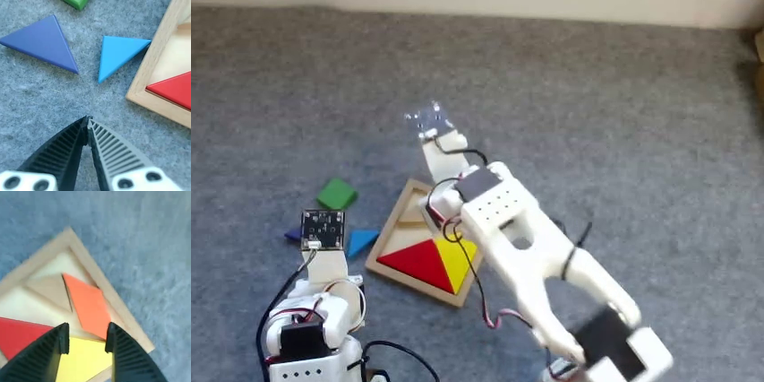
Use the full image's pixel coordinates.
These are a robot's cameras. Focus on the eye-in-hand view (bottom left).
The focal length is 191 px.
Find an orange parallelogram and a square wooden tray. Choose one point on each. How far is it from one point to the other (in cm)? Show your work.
Orange parallelogram: pixel (89, 303), depth ≈ 15.8 cm
Square wooden tray: pixel (76, 244), depth ≈ 15.5 cm
Gap in the image plane ≈ 4.9 cm
Depth gap = 15.8 - 15.5 = 0.3 cm
Total distance = √(gap in the image plane² + depth gap²) = √(4.9² + 0.3²) = 4.9 cm
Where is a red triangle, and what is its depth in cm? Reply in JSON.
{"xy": [11, 333], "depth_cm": 16.3}
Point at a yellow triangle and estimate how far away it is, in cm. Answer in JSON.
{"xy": [81, 358], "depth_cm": 16.2}
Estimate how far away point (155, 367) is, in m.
0.087
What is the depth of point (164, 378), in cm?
8.1
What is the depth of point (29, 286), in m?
0.162
